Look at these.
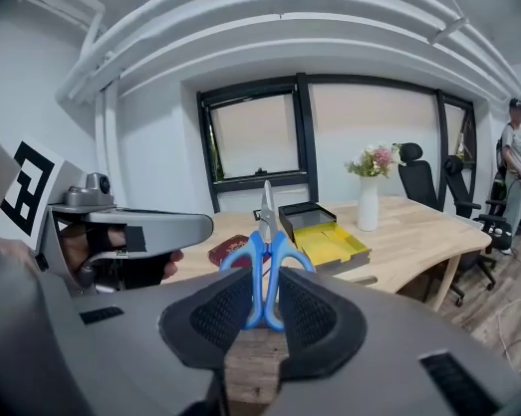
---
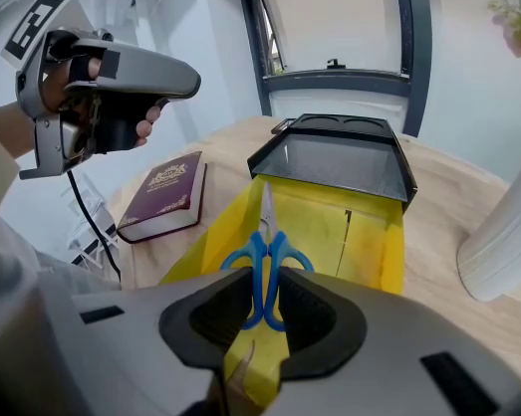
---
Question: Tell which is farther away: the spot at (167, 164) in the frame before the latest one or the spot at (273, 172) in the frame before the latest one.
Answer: The spot at (273, 172) in the frame before the latest one.

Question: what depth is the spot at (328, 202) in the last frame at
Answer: 20.4 centimetres.

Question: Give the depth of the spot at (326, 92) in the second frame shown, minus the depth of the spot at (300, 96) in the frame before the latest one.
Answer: -35.6 centimetres.

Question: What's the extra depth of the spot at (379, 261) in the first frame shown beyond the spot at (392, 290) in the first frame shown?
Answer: 10.8 centimetres.

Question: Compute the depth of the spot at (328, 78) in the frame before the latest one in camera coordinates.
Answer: 96.8 centimetres.

